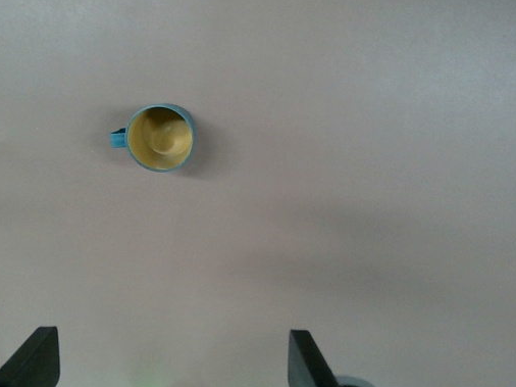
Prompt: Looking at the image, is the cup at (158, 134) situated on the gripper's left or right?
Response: The answer is left.

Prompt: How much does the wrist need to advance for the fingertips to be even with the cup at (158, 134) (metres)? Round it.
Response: About 0.42 metres, forward only.

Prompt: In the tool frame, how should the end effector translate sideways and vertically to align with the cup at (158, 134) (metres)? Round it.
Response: Shift 0.05 metres to the left and 0.10 metres up.

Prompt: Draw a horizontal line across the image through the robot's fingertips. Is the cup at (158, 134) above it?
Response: Yes.

